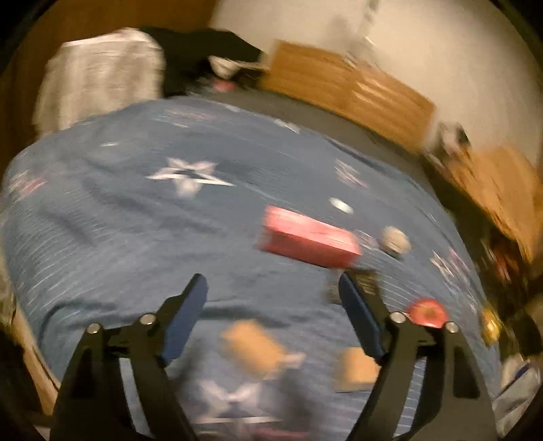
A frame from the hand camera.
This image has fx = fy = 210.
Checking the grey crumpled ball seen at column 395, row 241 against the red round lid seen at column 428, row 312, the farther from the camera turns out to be the grey crumpled ball.
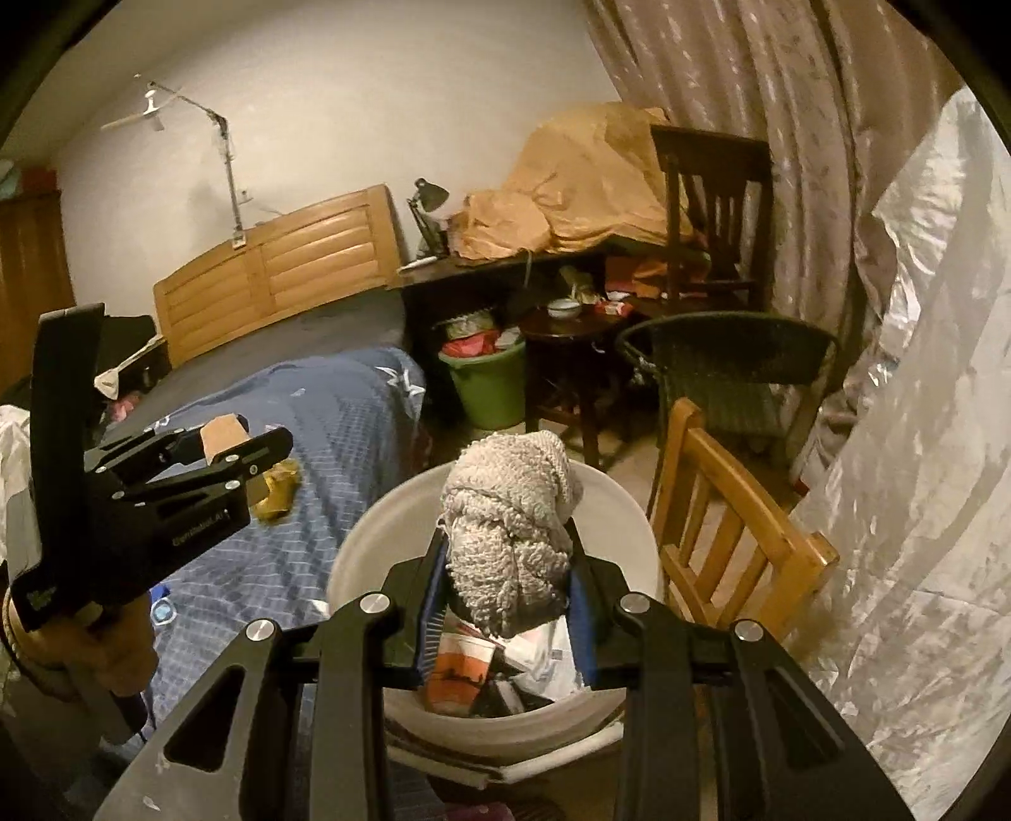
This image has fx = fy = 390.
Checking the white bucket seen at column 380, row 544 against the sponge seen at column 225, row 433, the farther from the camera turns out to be the white bucket.
